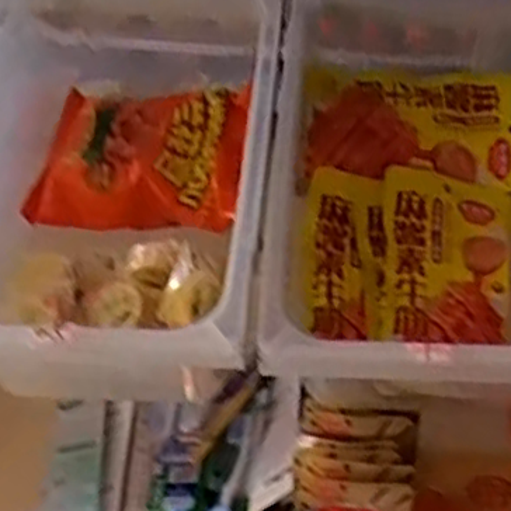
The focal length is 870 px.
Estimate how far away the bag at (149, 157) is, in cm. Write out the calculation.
Opposite edges: (47, 157), (243, 160)
Physical span ≈ 15.3 cm
Apparent span = √((243 − 47)² + (160 − 157)²) = 196 px
Depth = focal length × physical span ÷ apparent span = 870 × 15.3 ÷ 196 = 67.9 cm
